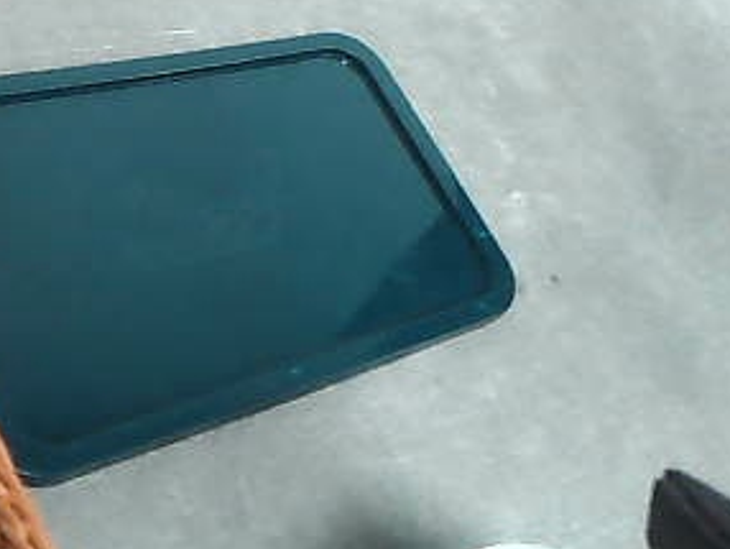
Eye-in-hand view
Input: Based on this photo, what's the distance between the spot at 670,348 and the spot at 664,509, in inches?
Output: 18.7 inches
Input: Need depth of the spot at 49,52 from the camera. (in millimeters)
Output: 479 millimeters
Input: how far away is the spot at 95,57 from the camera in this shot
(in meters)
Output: 0.491 meters
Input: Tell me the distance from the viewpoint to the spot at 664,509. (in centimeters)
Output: 12.2 centimeters
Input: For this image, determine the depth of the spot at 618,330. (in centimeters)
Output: 57.1 centimeters
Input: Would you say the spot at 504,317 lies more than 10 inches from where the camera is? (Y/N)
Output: Y
